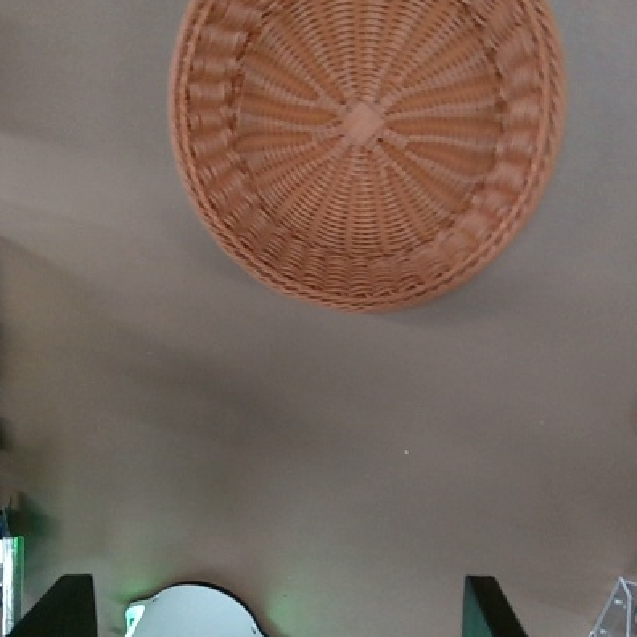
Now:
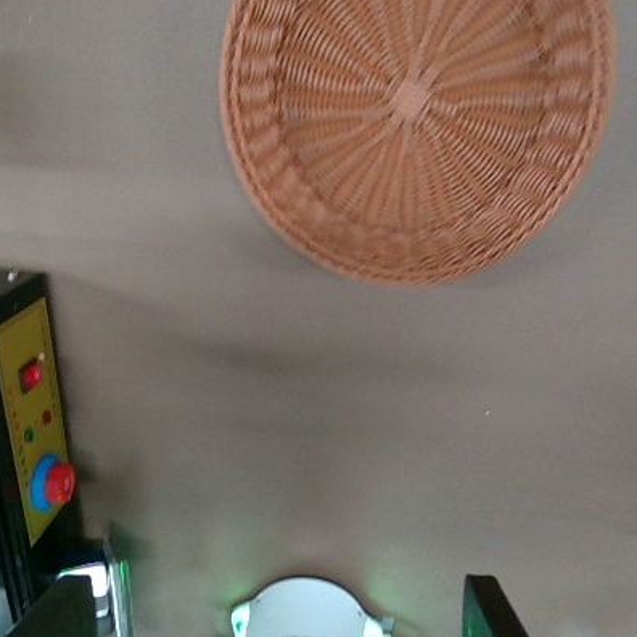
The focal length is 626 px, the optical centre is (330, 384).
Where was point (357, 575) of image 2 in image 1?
[259, 592]
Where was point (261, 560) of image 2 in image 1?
[164, 560]
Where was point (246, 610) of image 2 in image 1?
[141, 608]
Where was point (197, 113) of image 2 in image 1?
[155, 103]
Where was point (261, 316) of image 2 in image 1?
[193, 314]
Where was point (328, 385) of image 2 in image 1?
[252, 395]
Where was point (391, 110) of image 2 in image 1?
[342, 131]
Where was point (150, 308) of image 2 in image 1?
[86, 287]
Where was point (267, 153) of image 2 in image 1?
[213, 154]
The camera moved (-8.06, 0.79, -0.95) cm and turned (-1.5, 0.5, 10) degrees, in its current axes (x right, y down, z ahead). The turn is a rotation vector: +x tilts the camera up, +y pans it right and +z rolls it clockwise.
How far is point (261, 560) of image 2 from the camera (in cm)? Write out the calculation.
Same point in image 1: (164, 560)
Lens distortion: small
Corrected for the turn = (164, 560) rotated by (1.5, -0.5, -10) degrees = (191, 569)
Parallax in x = 191 - 261 = -70 px
Pixels from centre = 191 - 330 = -139 px
Depth = (focal length * move right - pixels from centre * move ahead) / parallax = (626 * (-8.06) - (-139) * (-0.95)) / (-70) = (-5045.56 - 132.05) / (-70) = -5177.61 / (-70) = 74.0 cm
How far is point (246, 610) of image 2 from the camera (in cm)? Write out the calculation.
Same point in image 1: (141, 608)
Lens distortion: small
Corrected for the turn = (141, 608) rotated by (1.5, -0.5, -10) degrees = (177, 620)
Parallax in x = 177 - 246 = -69 px
Pixels from centre = 177 - 330 = -153 px
Depth = (focal length * move right - pixels from centre * move ahead) / parallax = (626 * (-8.06) - (-153) * (-0.95)) / (-69) = (-5045.56 - 145.35) / (-69) = -5190.91 / (-69) = 75.2 cm
